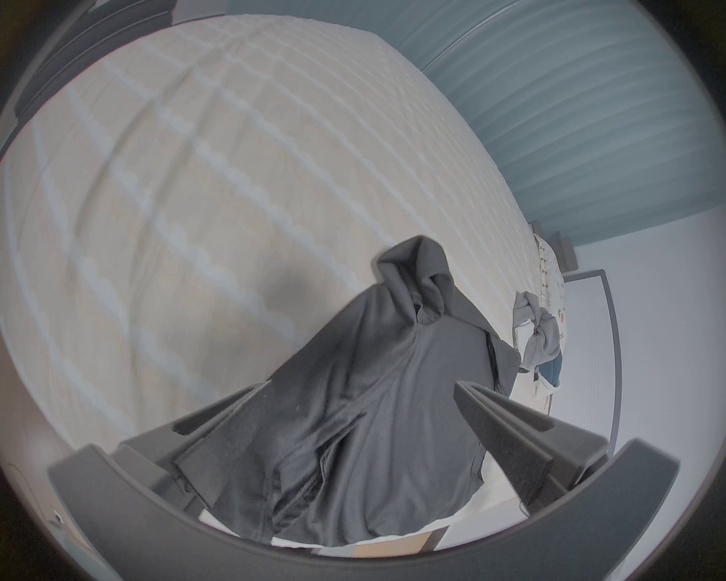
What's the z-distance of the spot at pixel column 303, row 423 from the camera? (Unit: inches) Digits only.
5.5
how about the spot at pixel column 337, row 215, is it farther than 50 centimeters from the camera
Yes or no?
no
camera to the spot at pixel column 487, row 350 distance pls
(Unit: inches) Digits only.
13.4
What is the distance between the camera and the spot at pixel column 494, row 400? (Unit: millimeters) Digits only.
67
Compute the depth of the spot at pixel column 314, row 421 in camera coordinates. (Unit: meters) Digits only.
0.146
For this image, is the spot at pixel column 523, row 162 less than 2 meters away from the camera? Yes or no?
yes
